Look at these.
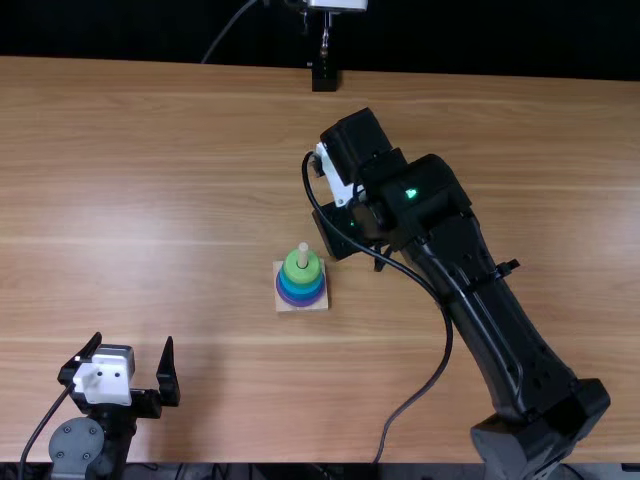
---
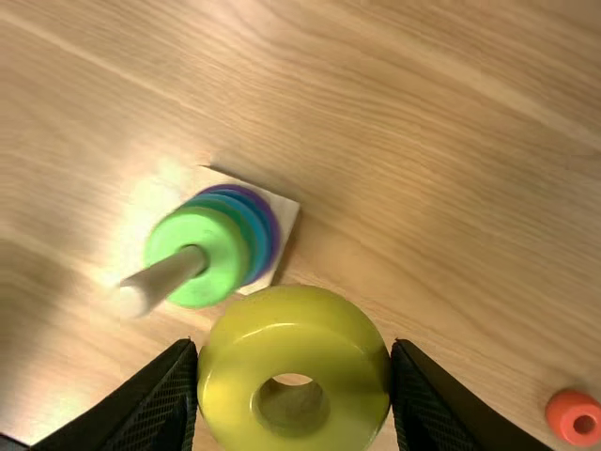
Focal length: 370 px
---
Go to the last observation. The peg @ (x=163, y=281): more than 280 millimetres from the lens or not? No.
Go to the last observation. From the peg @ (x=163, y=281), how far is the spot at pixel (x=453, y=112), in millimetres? 254 millimetres.
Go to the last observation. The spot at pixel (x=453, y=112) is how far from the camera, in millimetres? 285 millimetres.
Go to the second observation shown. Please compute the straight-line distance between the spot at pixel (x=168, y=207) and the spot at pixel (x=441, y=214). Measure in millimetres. 224 millimetres.
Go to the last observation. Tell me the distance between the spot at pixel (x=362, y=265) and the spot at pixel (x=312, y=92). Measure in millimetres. 145 millimetres.
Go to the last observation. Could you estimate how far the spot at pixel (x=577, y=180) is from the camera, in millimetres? 288 millimetres.
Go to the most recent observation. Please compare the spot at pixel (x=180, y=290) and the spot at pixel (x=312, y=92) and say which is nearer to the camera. The spot at pixel (x=180, y=290).
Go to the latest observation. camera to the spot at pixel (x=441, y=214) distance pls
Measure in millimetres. 295 millimetres.
